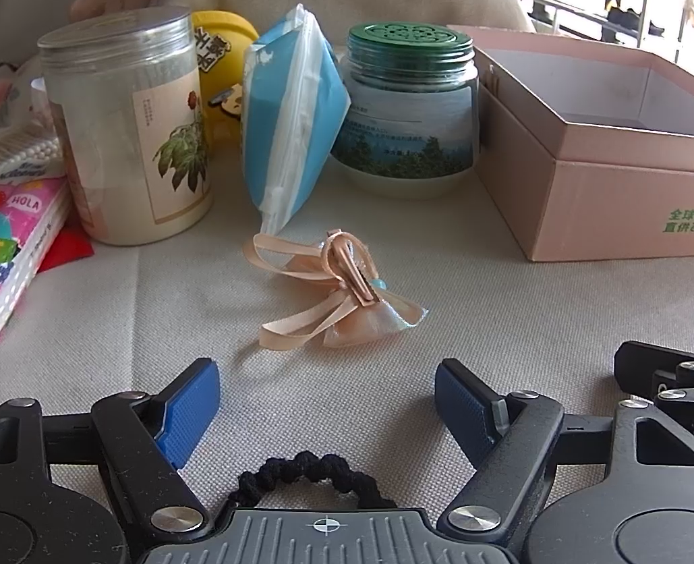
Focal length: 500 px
camera range to the peach ribbon bow seen at <337, 291>: 0.192 meters.
the black scrunchie seen at <317, 473> camera range: 0.137 meters.
depth at the point at <680, 11>: 1.584 meters.
Euclidean distance the point at <514, 165> to the peach ribbon bow seen at <337, 291>: 0.108 meters.
camera-nearest of the point at <623, 292> and the point at <599, 47>: The point at <623, 292>.
distance camera to the point at <351, 69>: 0.232 meters.
more distant: the point at <514, 165> or the point at <185, 442>: The point at <514, 165>.
the point at <213, 398> range from camera: 0.137 meters.
